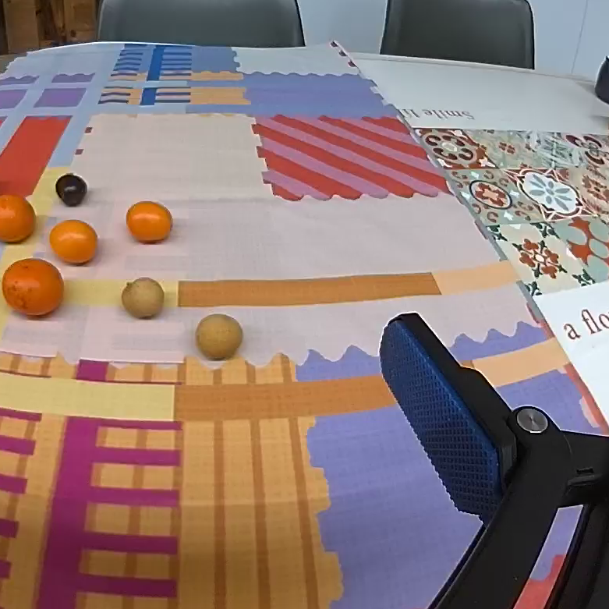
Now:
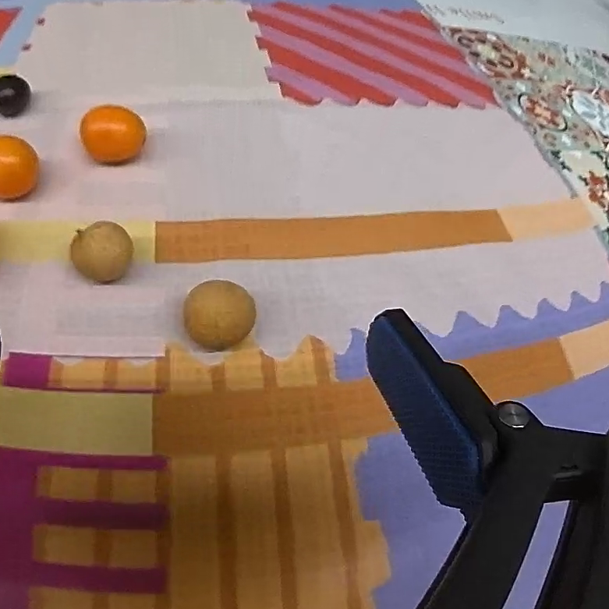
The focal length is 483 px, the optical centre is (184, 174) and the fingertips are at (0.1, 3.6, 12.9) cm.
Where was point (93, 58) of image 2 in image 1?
[132, 163]
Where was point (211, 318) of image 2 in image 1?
[213, 338]
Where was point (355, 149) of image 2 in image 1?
[326, 232]
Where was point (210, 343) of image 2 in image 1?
[213, 355]
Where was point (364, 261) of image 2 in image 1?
[323, 307]
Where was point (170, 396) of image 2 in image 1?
[186, 386]
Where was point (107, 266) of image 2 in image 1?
[147, 307]
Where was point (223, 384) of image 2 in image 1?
[220, 380]
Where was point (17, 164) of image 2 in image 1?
[84, 239]
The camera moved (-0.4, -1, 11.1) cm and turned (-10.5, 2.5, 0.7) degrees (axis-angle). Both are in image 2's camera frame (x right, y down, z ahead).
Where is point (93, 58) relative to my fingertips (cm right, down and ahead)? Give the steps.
Match in image 1: (132, 163)
Lens distortion: too large to triangulate
Depth by eye ≈ 34.8 cm
Right of the camera ≈ -6.7 cm
Down from the camera ≈ -8.6 cm
From the fingertips = (right, down, depth) − fingertips = (-6.7, -8.6, 34.8) − (0.1, 3.6, 12.9) = (-6.8, -12.2, 21.9) cm
Between the fingers? no
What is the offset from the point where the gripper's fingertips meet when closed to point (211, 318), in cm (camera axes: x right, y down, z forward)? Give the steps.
Match in image 1: (213, 338)
Lens distortion: small
With the camera's turn undone = (213, 338) rotated by (10.5, -2.5, -0.7) degrees = (192, 244)
Shift in y = 244 − 318 = -74 px
Pixels from centre = 244 − 174 = 70 px
Depth = (focal length × move down − pixels from centre × move ahead) / shift = (483 × (-1) − 70 × 11.1) / (-74) = (-483 − 777) / (-74) = -1260 / (-74) = 17.0 cm
Right of the camera = (x − centre x) × depth / focal length = (211 − 184) × 17.0 / 483 = 1.0 cm
Down from the camera = (y − centre y) × depth / focal length = (318 − 174) × 17.0 / 483 = 5.1 cm
From the fingertips = (right, down, depth) − fingertips = (1.0, 5.1, 17.0) − (0.1, 3.6, 12.9) = (0.9, 1.5, 4.1) cm
Between the fingers? no
